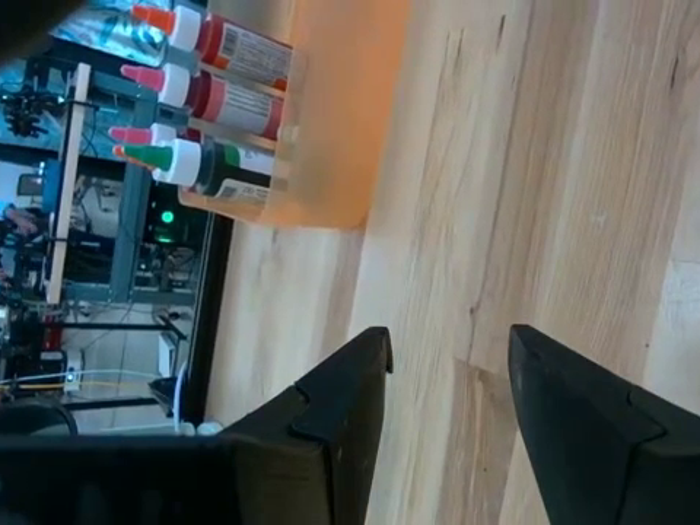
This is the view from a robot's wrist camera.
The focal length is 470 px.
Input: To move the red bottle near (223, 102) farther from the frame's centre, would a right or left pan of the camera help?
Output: Right.
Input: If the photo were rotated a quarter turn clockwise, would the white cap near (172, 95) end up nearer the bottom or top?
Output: Top.
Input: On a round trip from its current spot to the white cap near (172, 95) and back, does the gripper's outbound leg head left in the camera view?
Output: Yes.
